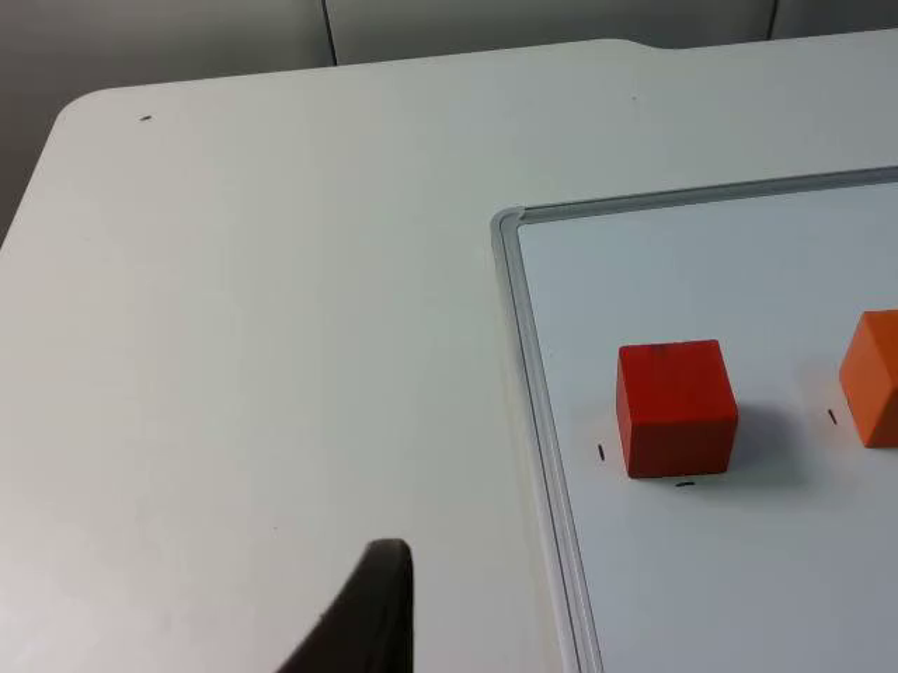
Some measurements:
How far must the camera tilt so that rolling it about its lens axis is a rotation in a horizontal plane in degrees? 43°
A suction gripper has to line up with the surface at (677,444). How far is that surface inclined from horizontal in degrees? 87°
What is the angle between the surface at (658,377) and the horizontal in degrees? 3°
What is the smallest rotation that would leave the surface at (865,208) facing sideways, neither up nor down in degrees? 90°
